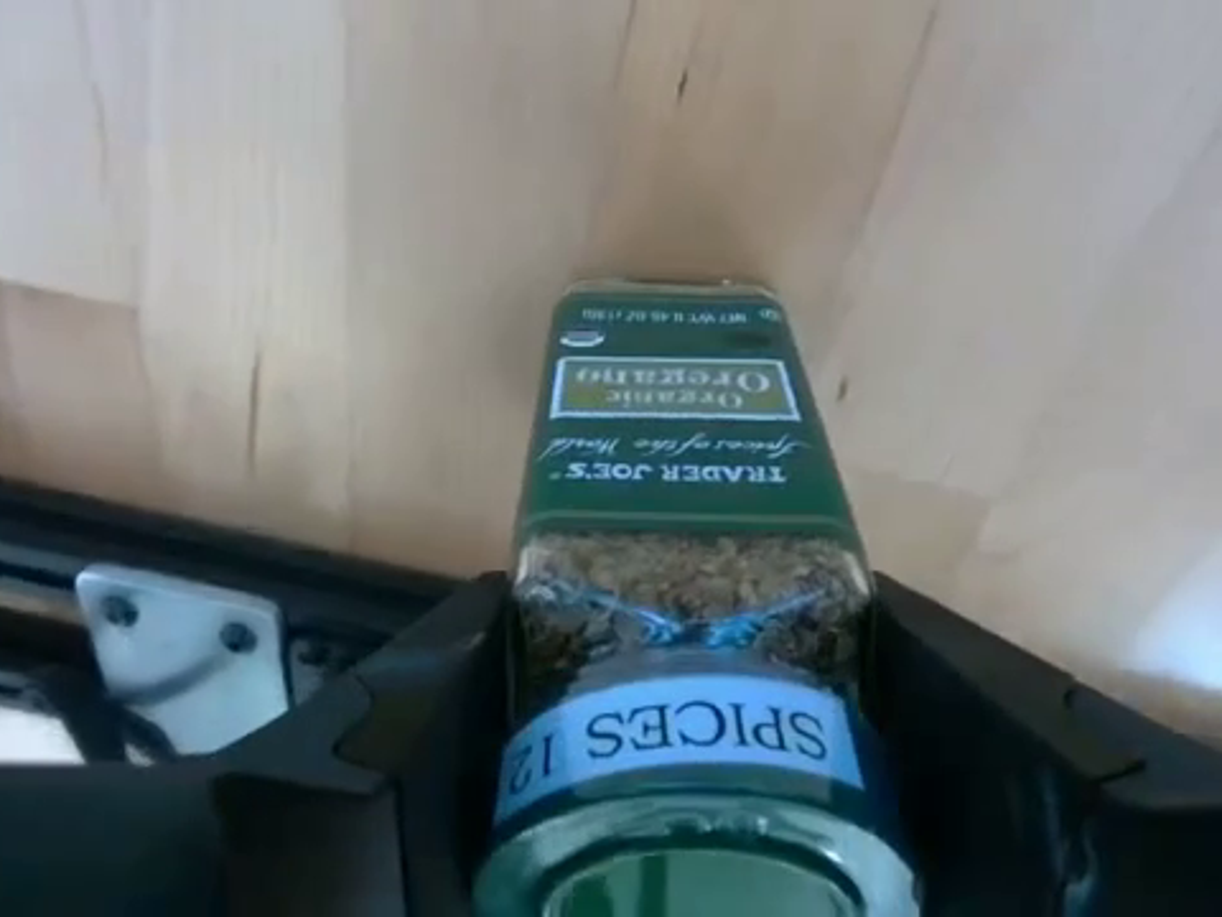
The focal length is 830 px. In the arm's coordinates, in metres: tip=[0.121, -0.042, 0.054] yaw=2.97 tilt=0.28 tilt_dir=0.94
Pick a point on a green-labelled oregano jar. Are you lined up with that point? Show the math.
Green-labelled oregano jar: at (681, 546)
Going straight down, the gripper lands at: (674, 362)
Offset right in the image ≈ 0.002 m
Offset up in the image ≈ 0.018 m (measured in the arm's xy plane; from this camera angle, the point appears below the landing spot)
Image right, in the arm's axes = (cos(yaw), sin(yaw)) = (cos(2.97), sin(2.97)) = (-0.985, 0.171)
Image up, in the arm's axes = (-sin(yaw), cos(yaw)) = (-0.171, -0.985)
Move = offset right * image right + offset up * image up = 0.002 * (-0.985, 0.171) + 0.018 * (-0.171, -0.985) = (-0.005, -0.017) m
Goal = tip + move = (0.121, -0.042) + (-0.005, -0.017) = (0.116, -0.059) m
Distance to move = sqrt((-0.005)^2 + (-0.017)^2) = 0.018 m
Lined up (within 0.02 m)? 0.018 < 0.02, so yes
